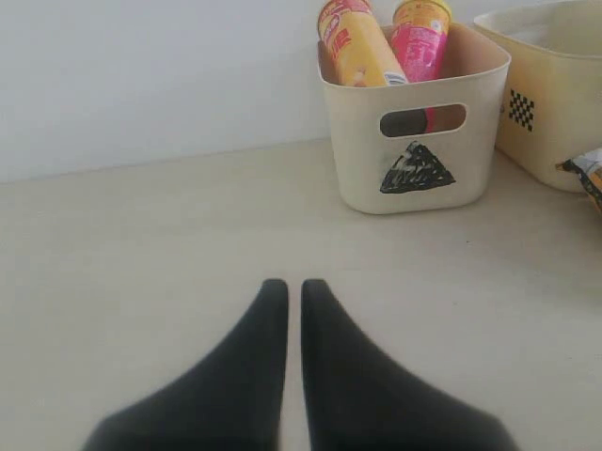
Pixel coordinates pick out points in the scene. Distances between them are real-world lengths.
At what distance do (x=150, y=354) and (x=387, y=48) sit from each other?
0.374 m

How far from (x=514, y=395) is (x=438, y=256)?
0.148 m

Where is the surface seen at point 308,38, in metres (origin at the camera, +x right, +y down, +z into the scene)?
(0.013, -0.215, 0.599)

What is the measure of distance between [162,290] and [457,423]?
40.5 cm

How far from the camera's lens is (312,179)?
1.915ft

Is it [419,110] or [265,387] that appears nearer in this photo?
[265,387]

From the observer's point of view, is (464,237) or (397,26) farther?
(397,26)

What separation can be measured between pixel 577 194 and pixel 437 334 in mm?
249

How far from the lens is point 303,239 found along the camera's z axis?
18.61 inches

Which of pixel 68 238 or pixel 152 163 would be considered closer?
pixel 68 238

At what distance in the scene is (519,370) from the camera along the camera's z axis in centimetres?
31.0

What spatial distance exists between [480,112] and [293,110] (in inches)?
11.68

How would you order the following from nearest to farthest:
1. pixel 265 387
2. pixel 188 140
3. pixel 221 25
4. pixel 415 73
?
pixel 265 387 < pixel 415 73 < pixel 221 25 < pixel 188 140

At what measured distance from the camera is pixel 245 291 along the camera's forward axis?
0.414 metres

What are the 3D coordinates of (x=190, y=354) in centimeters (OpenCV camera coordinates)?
(-8.3, 11.6, 35.9)

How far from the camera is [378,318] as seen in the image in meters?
0.365

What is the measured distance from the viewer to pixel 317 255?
0.447 meters

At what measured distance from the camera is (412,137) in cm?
43.1

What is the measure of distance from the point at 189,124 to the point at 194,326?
0.354 m

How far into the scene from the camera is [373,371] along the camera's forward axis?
2.89 inches

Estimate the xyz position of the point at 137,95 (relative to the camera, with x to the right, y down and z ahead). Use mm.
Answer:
(-217, -148, 630)

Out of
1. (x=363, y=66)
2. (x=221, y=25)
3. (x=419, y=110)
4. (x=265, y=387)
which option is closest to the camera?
(x=265, y=387)

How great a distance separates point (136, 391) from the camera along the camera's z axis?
33.5 centimetres
